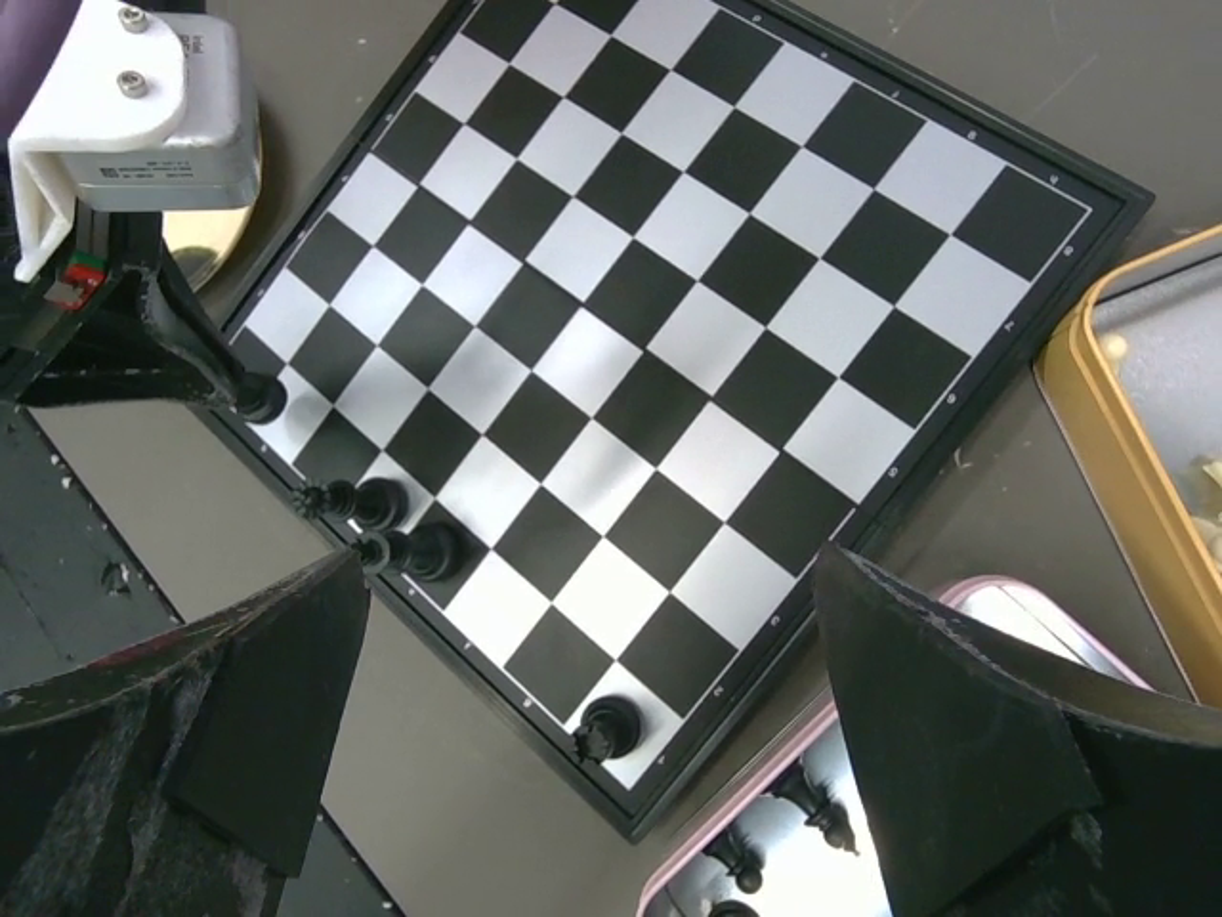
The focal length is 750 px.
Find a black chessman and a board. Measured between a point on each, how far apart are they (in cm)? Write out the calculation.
Black chessman: pixel (375, 505), depth ≈ 32.3 cm
Board: pixel (655, 281), depth ≈ 32.0 cm
Difference across the image ≈ 15.4 cm
Depth difference = 32.3 − 32.0 = 0.3 cm
Straight-line distance = √(difference across the image² + depth difference²) = √(15.4² + 0.3²) = 15.4 cm
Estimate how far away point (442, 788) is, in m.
0.335
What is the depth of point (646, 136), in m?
0.330
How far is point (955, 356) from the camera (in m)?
0.285
